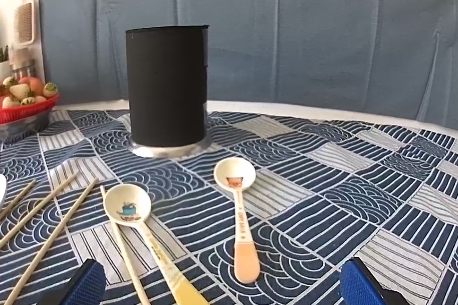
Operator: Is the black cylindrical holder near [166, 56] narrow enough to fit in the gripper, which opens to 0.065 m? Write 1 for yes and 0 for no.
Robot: 0
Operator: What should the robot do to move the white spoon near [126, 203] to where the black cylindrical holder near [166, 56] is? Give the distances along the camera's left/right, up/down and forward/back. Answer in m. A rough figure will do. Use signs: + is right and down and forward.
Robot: [+0.02, -0.16, +0.06]
